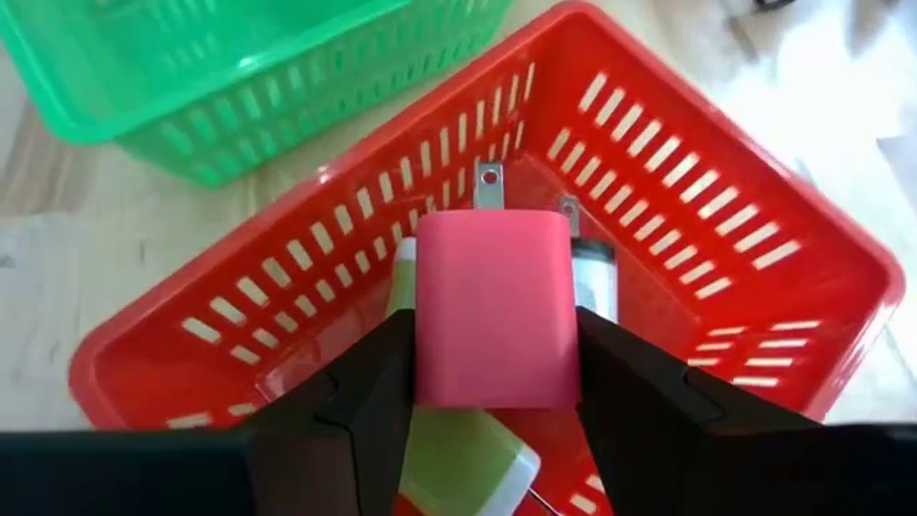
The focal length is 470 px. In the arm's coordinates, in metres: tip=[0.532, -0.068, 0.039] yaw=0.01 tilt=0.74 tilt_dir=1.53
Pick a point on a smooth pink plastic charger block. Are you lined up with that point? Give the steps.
Smooth pink plastic charger block: at (496, 307)
Spot straight below the gripper: (503, 336)
Offset right in the image ≈ -0.004 m
Offset up in the image ≈ 0.002 m
Image right, in the arm's axes = (cos(yaw), sin(yaw)) = (cos(0.01), sin(0.01)) = (1.000, 0.010)
Image up, in the arm's axes = (-sin(yaw), cos(yaw)) = (-0.010, 1.000)
Move = offset right × image right + offset up × image up = -0.004 × (1.000, 0.010) + 0.002 × (-0.010, 1.000) = (-0.004, 0.002) m
New position = tip + move = (0.532, -0.068) + (-0.004, 0.002) = (0.528, -0.066) m
Distance to move = √((-0.004)² + 0.002²) = 0.004 m
Lined up (within 0.02 m)? 0.004 < 0.02, so yes
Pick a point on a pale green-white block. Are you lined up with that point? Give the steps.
Pale green-white block: at (459, 466)
Spot straight below the gripper: (503, 336)
Offset right in the image ≈ -0.009 m
Offset up in the image ≈ -0.028 m
Image right, in the arm's axes = (cos(yaw), sin(yaw)) = (cos(0.01), sin(0.01)) = (1.000, 0.010)
Image up, in the arm's axes = (-sin(yaw), cos(yaw)) = (-0.010, 1.000)
Move = offset right × image right + offset up × image up = -0.009 × (1.000, 0.010) + (-0.028) × (-0.010, 1.000) = (-0.009, -0.028) m
New position = tip + move = (0.532, -0.068) + (-0.009, -0.028) = (0.523, -0.096) m
Distance to move = √((-0.009)² + (-0.028)²) = 0.029 m
Lined up (within 0.02 m)? 0.029 ≥ 0.02, so no
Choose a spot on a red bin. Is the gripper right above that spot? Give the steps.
Red bin: at (674, 215)
Spot straight below the gripper: (503, 336)
Offset right in the image ≈ 0.058 m
Offset up in the image ≈ 0.044 m
Image right, in the arm's axes = (cos(yaw), sin(yaw)) = (cos(0.01), sin(0.01)) = (1.000, 0.010)
Image up, in the arm's axes = (-sin(yaw), cos(yaw)) = (-0.010, 1.000)
Move = offset right × image right + offset up × image up = 0.058 × (1.000, 0.010) + 0.044 × (-0.010, 1.000) = (0.058, 0.045) m
New position = tip + move = (0.532, -0.068) + (0.058, 0.045) = (0.590, -0.023) m
Distance to move = √(0.058² + 0.045²) = 0.073 m
Lined up (within 0.02 m)? 0.073 ≥ 0.02, so no
